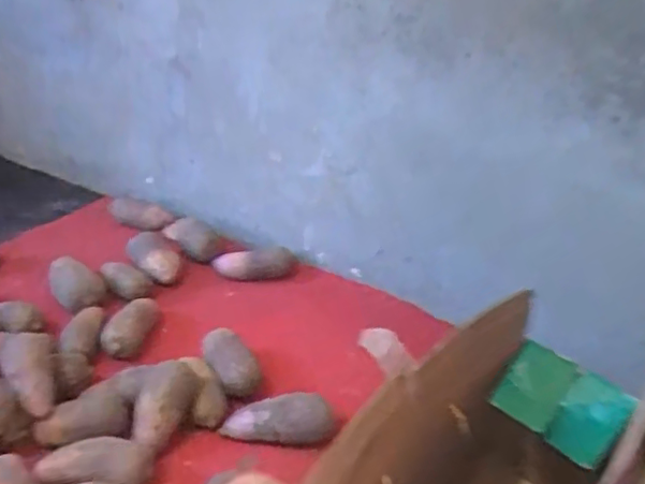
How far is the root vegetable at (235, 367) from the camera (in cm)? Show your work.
Endpoints: (212, 330), (254, 395)
Actual size ≈ 13.7 cm
Size in the image = √((254 − 212)² + (395 − 330)²) = 77 px
Focal length ≈ 620 px
Distance from the camera = focal length × actual size ÷ size in the image = 620 × 13.7 ÷ 77 = 110.3 cm
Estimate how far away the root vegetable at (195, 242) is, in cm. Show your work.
Endpoints: (175, 220), (215, 257)
Actual size ≈ 12.7 cm
Size in the image = √((215 − 175)² + (257 − 220)²) = 54 px
Distance from the camera = focal length × actual size ÷ size in the image = 620 × 12.7 ÷ 54 = 145.8 cm
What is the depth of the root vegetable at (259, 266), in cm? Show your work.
Endpoints: (213, 269), (297, 260)
Actual size ≈ 18.7 cm
Size in the image = √((297 − 213)² + (269 − 260)²) = 84 px
Distance from the camera = focal length × actual size ÷ size in the image = 620 × 18.7 ÷ 84 = 138.0 cm
